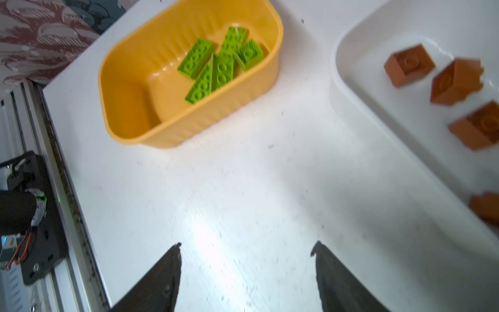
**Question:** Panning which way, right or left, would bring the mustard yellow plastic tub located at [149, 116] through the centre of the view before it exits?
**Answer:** left

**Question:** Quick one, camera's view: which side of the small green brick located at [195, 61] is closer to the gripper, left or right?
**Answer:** right

